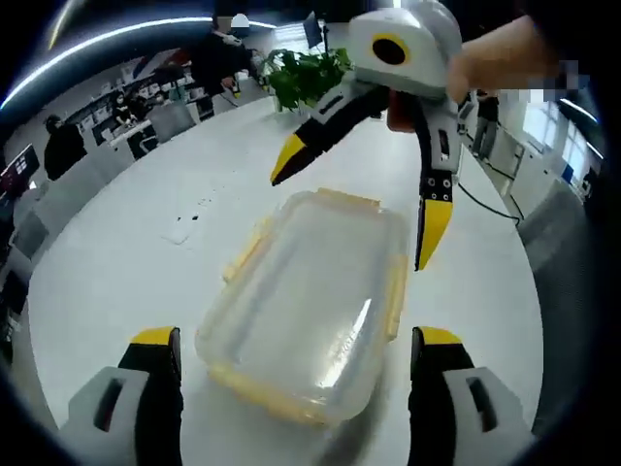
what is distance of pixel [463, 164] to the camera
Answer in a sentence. Its depth is about 17.0 inches.
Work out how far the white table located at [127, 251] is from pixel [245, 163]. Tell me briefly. Best guess: 11.9 inches.
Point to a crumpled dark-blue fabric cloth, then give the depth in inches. There isn't a crumpled dark-blue fabric cloth in this view.
